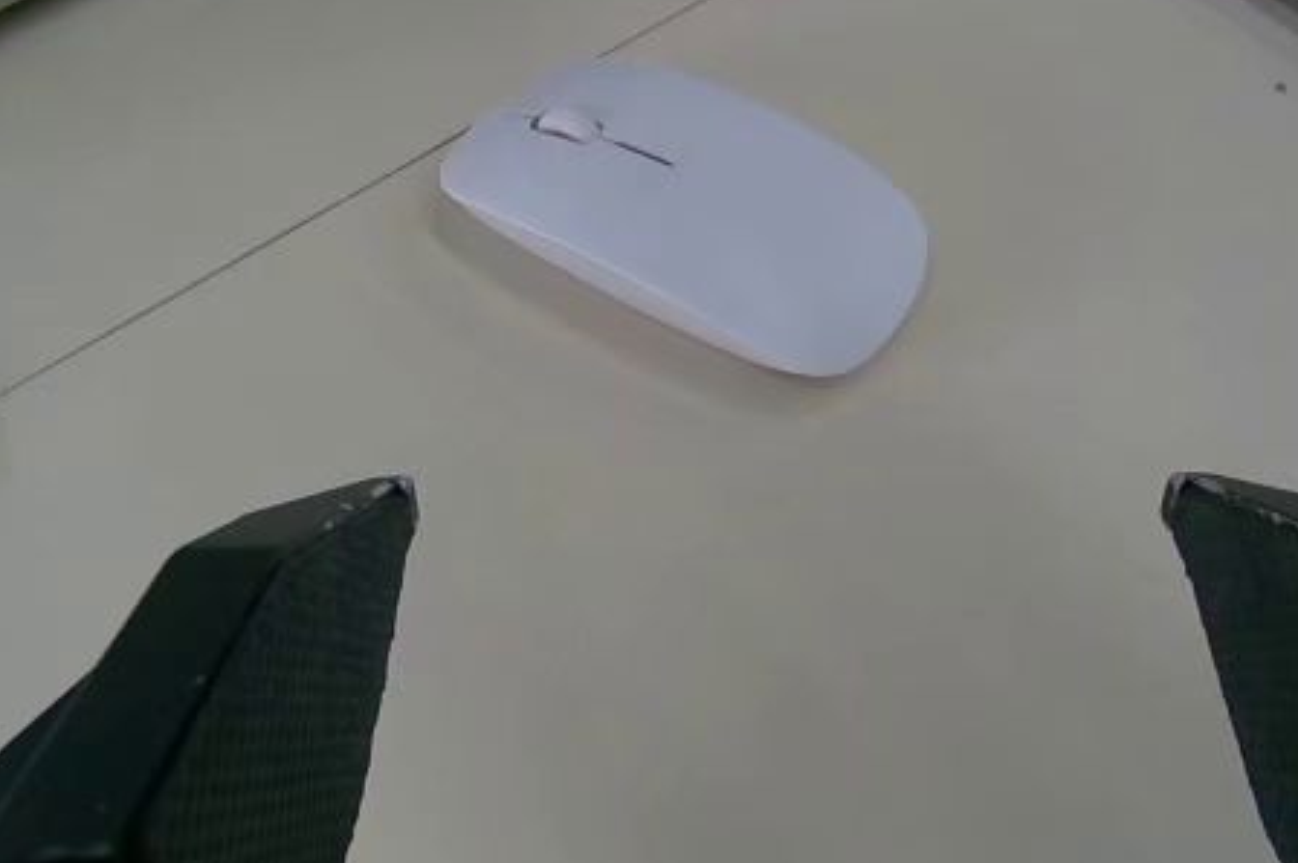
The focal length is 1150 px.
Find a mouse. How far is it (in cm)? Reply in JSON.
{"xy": [693, 212], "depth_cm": 26.5}
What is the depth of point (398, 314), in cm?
28.5
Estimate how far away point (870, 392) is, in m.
0.25
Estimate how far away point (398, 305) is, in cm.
28.7
